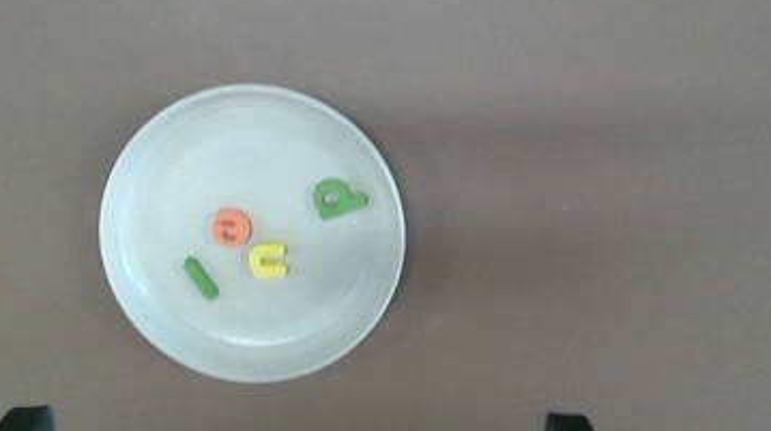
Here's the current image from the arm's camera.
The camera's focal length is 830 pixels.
Input: How wide must the gripper open to fit around the plate near (254, 211)? Use a full sentence.
Output: The plate near (254, 211) is roughly 199 mm across.
